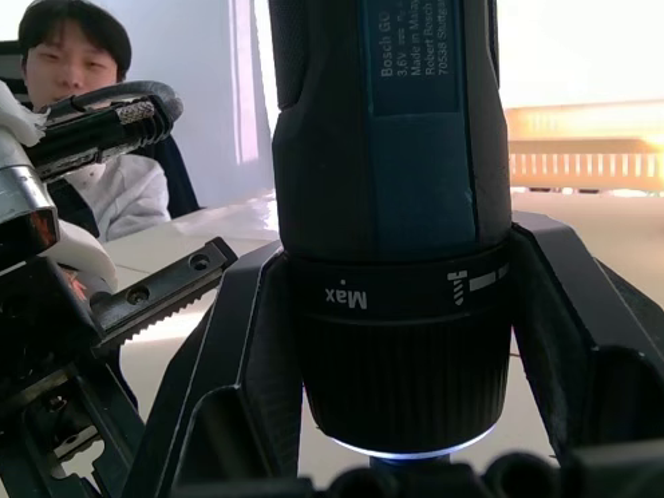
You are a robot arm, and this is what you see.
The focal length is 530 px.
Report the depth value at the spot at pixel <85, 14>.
89 centimetres
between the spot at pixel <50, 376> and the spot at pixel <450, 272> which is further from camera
The spot at pixel <50, 376>
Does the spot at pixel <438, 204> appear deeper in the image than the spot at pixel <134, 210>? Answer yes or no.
No
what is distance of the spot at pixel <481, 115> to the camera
7 centimetres
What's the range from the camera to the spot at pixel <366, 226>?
7 centimetres
